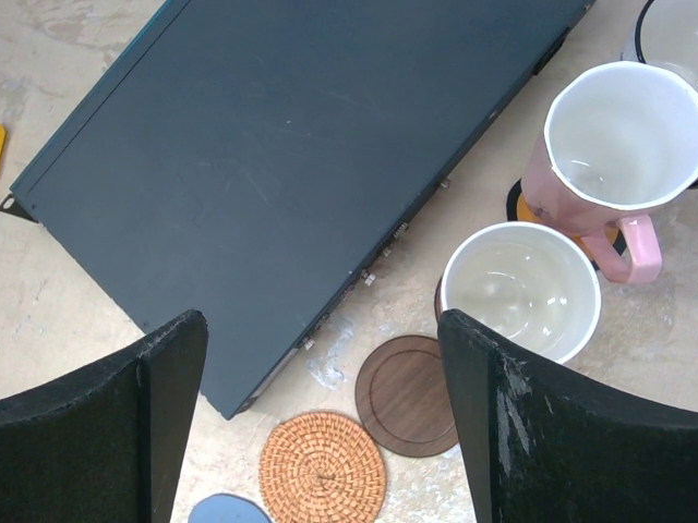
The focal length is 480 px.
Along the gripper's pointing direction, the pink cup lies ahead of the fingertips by 16 centimeters.
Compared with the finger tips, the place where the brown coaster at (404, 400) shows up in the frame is lower.
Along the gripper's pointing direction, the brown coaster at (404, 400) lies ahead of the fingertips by 6 centimeters.
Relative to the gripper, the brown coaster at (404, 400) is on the right.
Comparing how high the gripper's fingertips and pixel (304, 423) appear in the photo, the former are higher.
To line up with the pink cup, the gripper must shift right.
